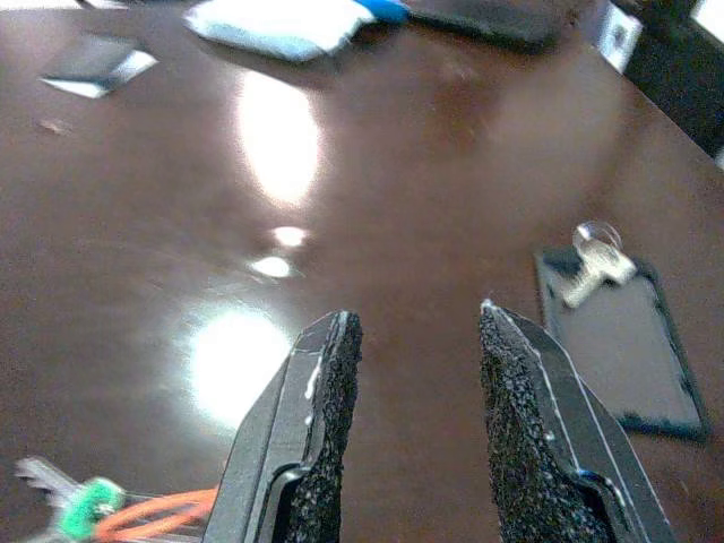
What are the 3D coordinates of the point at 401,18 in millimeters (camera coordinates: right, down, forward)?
(38, -264, 468)

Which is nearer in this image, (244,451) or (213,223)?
(244,451)

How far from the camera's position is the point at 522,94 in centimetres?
40.1

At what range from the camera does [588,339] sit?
231 mm

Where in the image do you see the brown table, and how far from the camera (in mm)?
(373, 147), 335 mm

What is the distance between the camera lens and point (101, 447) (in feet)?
0.61

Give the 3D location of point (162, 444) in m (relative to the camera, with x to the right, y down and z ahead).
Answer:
(-0.084, 0.071, 0.188)

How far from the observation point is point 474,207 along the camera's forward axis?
296 millimetres

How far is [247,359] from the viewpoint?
216mm

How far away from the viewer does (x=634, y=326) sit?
23.6 cm

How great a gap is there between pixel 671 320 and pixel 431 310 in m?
0.13

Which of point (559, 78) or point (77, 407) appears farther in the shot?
point (559, 78)

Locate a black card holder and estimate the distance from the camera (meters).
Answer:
[627, 350], 0.227 meters

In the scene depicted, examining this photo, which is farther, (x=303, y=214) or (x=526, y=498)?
(x=303, y=214)

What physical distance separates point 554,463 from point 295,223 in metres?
0.23

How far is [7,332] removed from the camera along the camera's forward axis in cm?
22.2

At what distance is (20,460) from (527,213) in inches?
11.47

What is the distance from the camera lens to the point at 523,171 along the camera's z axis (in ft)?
1.07

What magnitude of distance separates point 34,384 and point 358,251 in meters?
0.17
